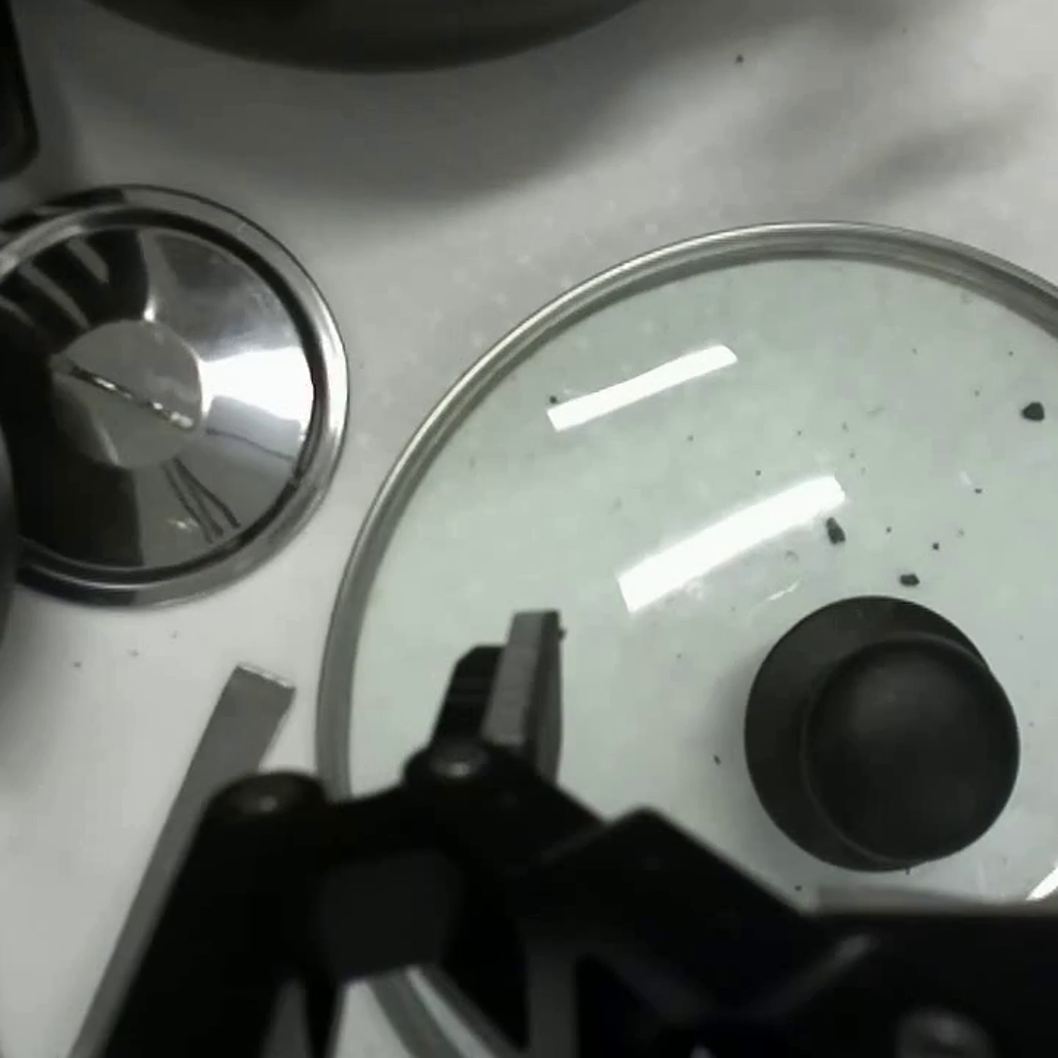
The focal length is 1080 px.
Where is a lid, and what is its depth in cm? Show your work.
Position in the image: (134, 313)
Edges: (94, 192), (221, 584)
Size in pixels = √((221 − 94)² + (584 − 192)²) = 412 px
True size ≈ 10.4 cm
Depth = focal length × true size ÷ size in pixels = 1080 × 10.4 ÷ 412 = 27.3 cm
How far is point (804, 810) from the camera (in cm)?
24.6
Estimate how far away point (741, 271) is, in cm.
29.4
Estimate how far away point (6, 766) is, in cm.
26.4
